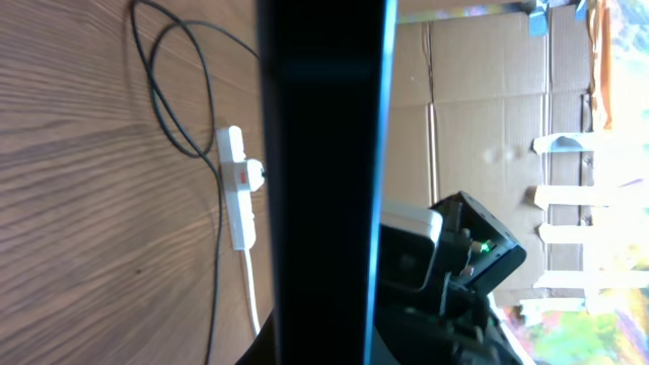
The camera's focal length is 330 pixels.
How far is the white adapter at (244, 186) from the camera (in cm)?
56.7
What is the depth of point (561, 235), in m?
0.917
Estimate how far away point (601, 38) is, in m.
0.823
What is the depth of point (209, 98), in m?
0.508
